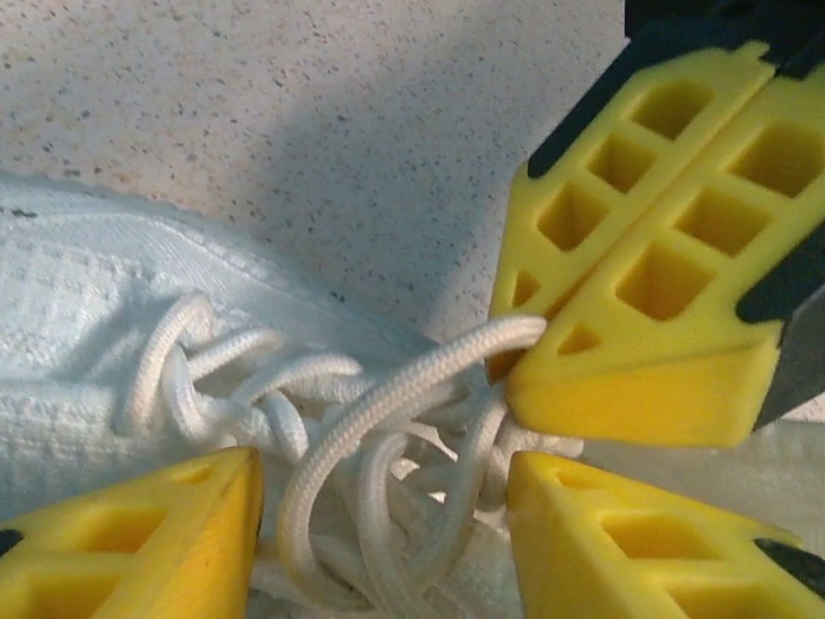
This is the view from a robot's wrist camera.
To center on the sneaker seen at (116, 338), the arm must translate left.
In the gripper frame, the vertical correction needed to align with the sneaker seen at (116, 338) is 0.4 cm up.
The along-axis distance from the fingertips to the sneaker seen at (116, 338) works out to 3.7 cm.
